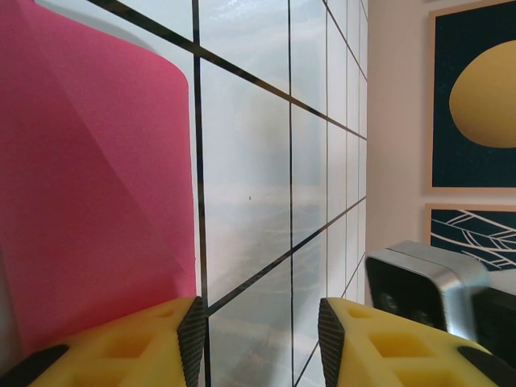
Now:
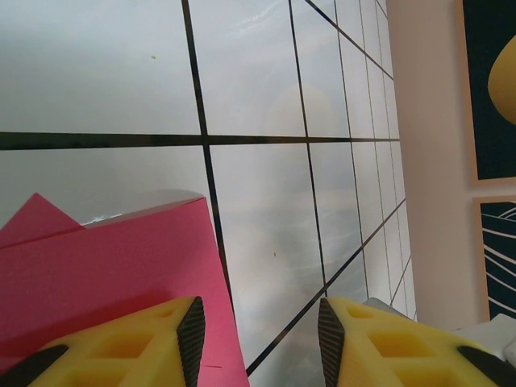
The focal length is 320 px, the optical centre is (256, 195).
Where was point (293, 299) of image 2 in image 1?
[261, 259]
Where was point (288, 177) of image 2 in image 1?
[269, 134]
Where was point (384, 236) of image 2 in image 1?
[345, 226]
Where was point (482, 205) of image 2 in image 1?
[433, 211]
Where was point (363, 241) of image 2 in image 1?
[327, 224]
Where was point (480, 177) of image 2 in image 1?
[433, 185]
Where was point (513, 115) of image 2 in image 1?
[467, 130]
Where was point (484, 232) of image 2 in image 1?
[431, 236]
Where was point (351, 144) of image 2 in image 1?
[326, 126]
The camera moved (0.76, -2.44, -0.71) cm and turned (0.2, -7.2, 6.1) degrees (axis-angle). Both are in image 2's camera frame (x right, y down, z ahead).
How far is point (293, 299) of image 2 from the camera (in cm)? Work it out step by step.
Match in image 1: (261, 259)
Lens distortion: small
Without the rotation = (261, 259) rotated by (-0.2, 7.2, -6.1) degrees = (308, 258)
Disparity in y = 258 − 299 = -41 px
Pixels from centre = 258 − 195 = 63 px
Depth = (focal length × move down − pixels from centre × move ahead) ÷ disparity = (320 × (-2.44) − 63 × (-0.71)) ÷ (-41) = (-780.8 − (-44.73)) ÷ (-41) = -736.07 ÷ (-41) = 18.0 cm
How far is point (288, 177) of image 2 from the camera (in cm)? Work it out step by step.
Match in image 1: (269, 134)
Lens distortion: small
Without the rotation = (269, 134) rotated by (-0.2, 7.2, -6.1) degrees = (303, 131)
Disparity in y = 131 − 177 = -46 px
Pixels from centre = 131 − 195 = -64 px
Depth = (focal length × move down − pixels from centre × move ahead) ÷ disparity = (320 × (-2.44) − (-64) × (-0.71)) ÷ (-46) = (-780.8 − 45.44) ÷ (-46) = -826.24 ÷ (-46) = 18.0 cm
